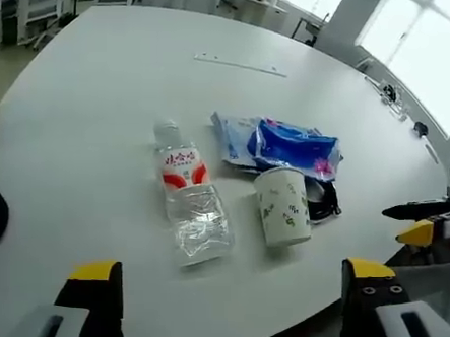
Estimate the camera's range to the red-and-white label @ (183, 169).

20.9 cm

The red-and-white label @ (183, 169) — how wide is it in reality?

4.4 cm

